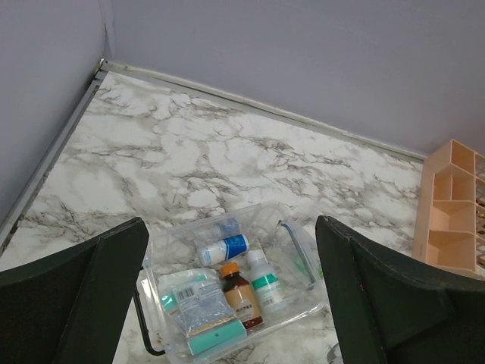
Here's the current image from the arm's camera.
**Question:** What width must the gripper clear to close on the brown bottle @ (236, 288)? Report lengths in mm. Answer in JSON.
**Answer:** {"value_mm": 40}

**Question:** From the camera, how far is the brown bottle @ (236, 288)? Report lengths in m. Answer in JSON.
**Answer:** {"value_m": 0.447}

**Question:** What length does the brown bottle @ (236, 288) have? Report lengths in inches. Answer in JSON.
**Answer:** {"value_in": 3.9}

